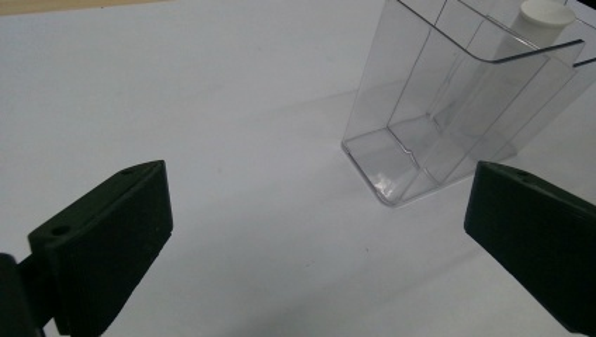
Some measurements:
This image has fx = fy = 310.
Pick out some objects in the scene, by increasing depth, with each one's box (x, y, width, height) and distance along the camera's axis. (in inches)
- clear plastic container: [342, 0, 254, 206]; 4.9 in
- white cylindrical tube: [512, 0, 63, 48]; 7.5 in

